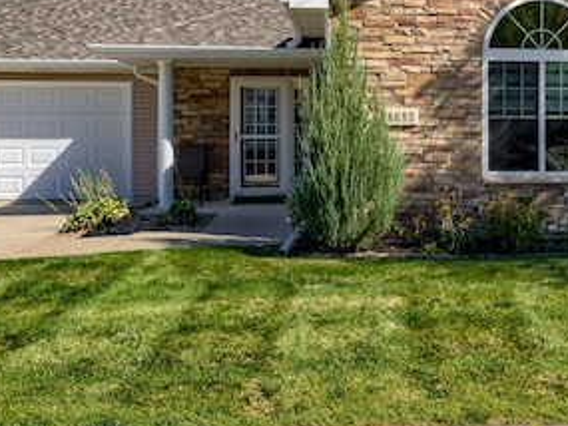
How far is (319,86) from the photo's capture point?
24.4 ft

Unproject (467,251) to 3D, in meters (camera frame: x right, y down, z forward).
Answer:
(2.27, 0.48, 7.46)

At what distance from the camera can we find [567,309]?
199 inches

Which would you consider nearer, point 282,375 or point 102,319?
point 282,375

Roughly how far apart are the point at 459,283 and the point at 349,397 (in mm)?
2411

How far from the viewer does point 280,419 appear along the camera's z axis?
3821 millimetres

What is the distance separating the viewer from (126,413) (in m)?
4.02

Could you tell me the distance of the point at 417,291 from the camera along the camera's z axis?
5816 millimetres

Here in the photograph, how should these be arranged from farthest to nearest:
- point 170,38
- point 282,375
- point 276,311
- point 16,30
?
point 16,30, point 170,38, point 276,311, point 282,375

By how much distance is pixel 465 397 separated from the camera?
12.7 ft

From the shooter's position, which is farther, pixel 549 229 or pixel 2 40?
pixel 2 40

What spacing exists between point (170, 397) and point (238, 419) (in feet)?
1.78

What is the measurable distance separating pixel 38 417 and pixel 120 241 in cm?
500

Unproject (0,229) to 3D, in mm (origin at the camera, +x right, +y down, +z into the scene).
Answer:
(-4230, 201, 10403)

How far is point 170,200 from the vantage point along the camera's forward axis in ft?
36.4

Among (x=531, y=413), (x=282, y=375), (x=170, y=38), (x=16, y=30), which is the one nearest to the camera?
(x=531, y=413)

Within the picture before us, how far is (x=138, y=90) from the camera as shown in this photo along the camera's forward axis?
13.4 m

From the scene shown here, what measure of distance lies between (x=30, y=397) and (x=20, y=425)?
14.3 inches

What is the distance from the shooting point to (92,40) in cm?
1335

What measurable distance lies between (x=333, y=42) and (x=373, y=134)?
4.10 feet

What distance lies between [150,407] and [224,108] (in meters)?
9.29

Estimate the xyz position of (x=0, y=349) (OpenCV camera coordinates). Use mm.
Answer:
(-2039, 979, 5125)
